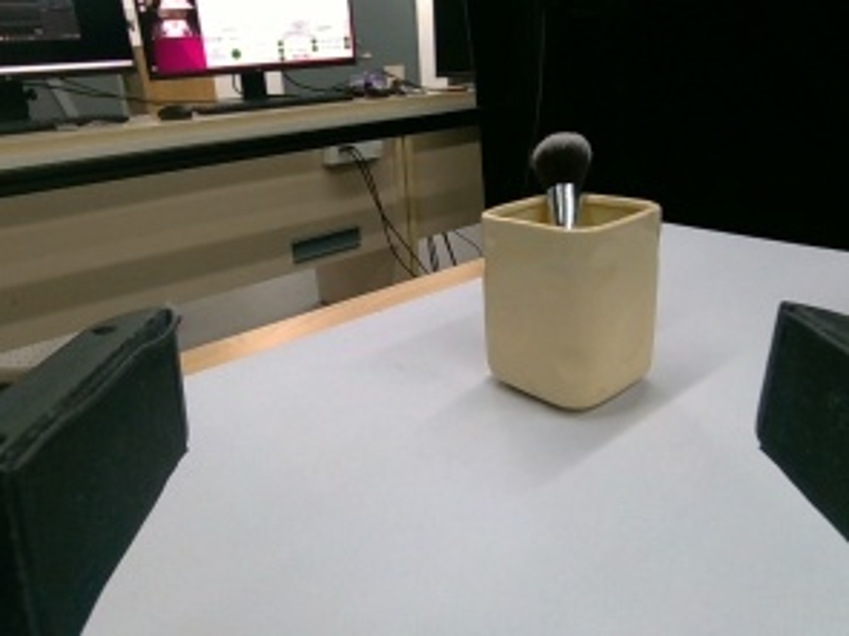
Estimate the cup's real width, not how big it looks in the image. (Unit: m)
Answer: 0.097 m
